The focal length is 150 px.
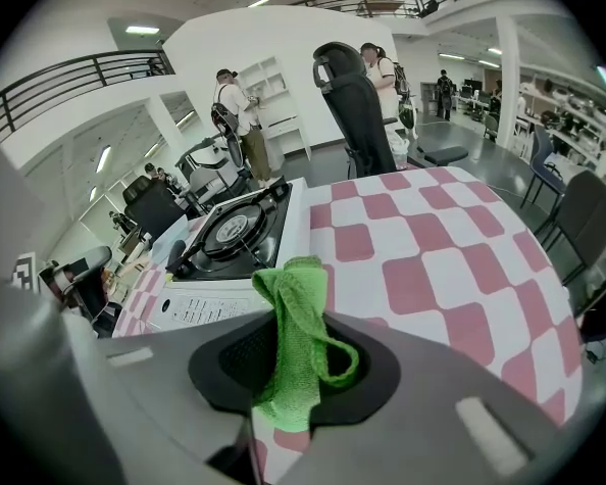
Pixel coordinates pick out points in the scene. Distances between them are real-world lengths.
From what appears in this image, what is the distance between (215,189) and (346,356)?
2.408 metres

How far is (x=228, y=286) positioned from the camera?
0.570 feet

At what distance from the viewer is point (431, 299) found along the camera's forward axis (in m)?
0.162

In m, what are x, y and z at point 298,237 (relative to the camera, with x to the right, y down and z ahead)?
(-0.006, -0.007, 0.203)

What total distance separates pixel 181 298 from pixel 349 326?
0.234m

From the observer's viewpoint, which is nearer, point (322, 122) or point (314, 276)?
point (314, 276)

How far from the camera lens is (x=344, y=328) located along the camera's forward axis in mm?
73

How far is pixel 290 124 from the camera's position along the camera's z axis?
230.3cm

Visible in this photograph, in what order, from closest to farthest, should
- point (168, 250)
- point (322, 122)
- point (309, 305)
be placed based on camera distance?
1. point (309, 305)
2. point (168, 250)
3. point (322, 122)

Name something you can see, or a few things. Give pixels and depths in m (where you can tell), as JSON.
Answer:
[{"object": "stove", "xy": [234, 238]}, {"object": "cloth", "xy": [298, 320], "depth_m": 0.078}]

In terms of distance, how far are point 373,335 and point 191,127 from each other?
576.4 centimetres

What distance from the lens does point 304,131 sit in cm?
249.4

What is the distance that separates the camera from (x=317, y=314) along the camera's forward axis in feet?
0.269

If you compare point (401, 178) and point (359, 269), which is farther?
point (401, 178)

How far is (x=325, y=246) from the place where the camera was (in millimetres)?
275

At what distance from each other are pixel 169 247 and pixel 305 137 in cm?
282.8

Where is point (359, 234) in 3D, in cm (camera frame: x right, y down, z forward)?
(10.2, -1.4, 26.9)

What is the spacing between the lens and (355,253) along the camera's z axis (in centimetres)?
24.6
